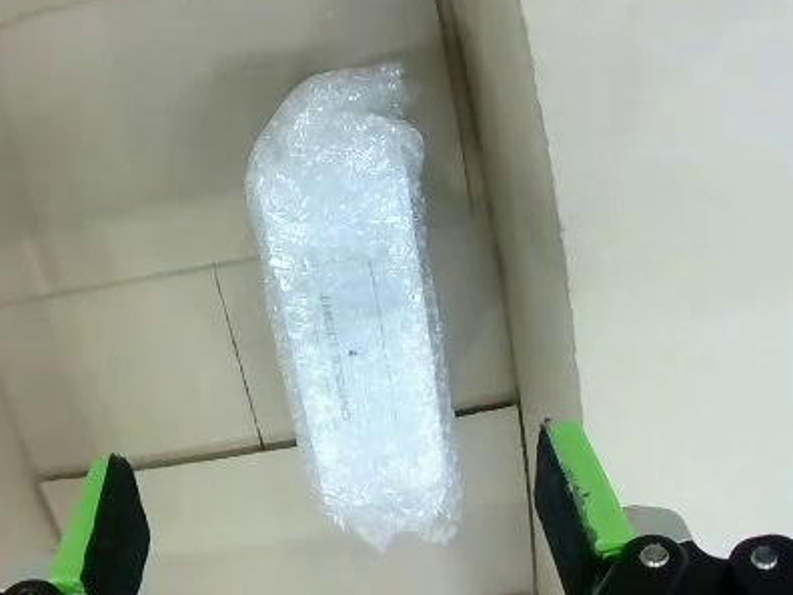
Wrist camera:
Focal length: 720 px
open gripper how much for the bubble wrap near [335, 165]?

~2.2 inches

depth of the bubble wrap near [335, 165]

~8.6 inches

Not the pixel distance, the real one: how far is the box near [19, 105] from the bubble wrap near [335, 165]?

~6.5 inches

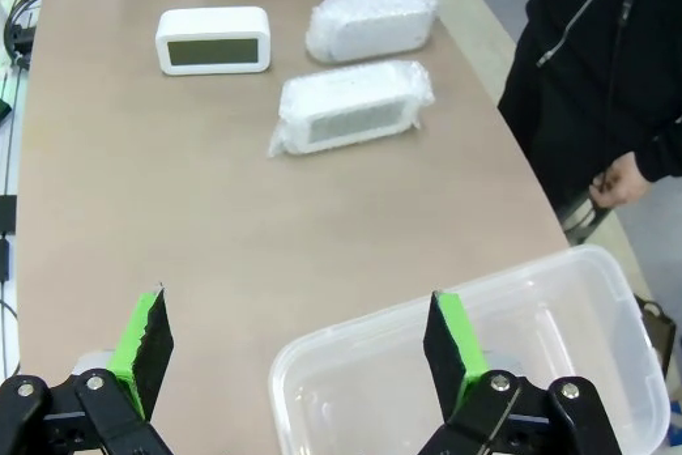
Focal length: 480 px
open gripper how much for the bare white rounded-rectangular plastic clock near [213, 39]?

~3.2 inches

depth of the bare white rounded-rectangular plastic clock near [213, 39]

~21.0 inches

